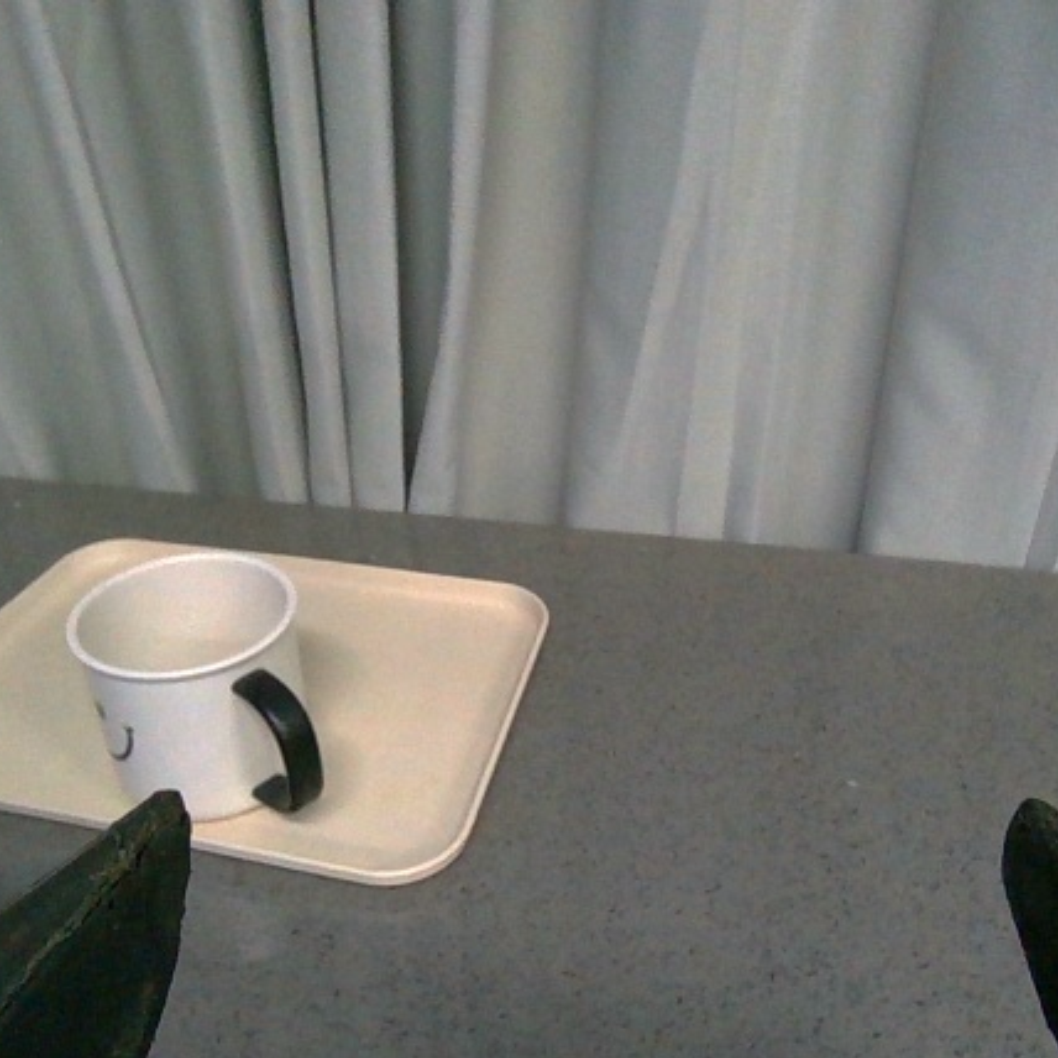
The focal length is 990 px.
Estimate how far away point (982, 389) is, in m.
0.538
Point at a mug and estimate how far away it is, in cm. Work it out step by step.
Location: (184, 641)
Edge pixels: (172, 558), (212, 819)
Size in the image = √((212 - 172)² + (819 - 558)²) = 264 px
Physical size ≈ 11.9 cm
Distance = focal length × physical size / size in the image = 990 × 11.9 / 264 = 44.6 cm
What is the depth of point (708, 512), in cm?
62.8
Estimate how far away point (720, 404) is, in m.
0.583
